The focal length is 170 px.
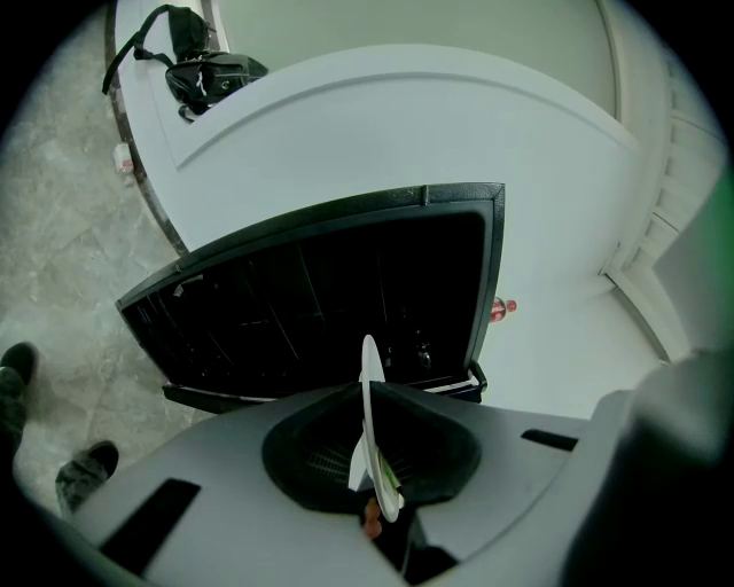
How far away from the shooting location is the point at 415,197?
174 millimetres

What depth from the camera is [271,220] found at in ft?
0.60

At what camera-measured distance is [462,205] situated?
0.18 meters

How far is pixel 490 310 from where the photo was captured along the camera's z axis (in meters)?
0.25

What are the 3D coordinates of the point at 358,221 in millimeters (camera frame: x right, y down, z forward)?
(-9, -83, 188)

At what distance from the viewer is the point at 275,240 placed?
0.20 metres

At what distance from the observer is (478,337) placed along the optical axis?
0.909 feet

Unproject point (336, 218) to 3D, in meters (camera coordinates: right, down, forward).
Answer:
(-0.034, -0.086, 0.186)

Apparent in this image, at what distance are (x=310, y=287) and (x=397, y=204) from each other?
424mm

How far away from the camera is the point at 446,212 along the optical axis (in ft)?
0.60

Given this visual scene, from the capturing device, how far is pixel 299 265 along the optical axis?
494 millimetres

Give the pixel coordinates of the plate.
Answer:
(371, 432)

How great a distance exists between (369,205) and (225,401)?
0.57 meters
